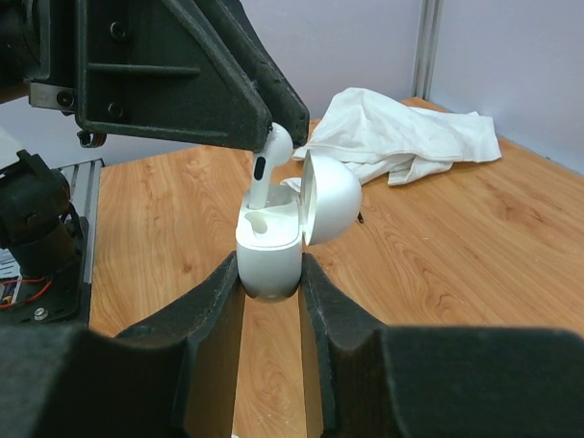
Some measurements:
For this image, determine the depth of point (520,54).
0.639 m
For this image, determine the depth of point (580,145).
0.589 m
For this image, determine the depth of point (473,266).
0.437 m
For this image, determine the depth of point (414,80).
0.878 m
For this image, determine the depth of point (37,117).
0.646 m
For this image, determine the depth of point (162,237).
0.519 m
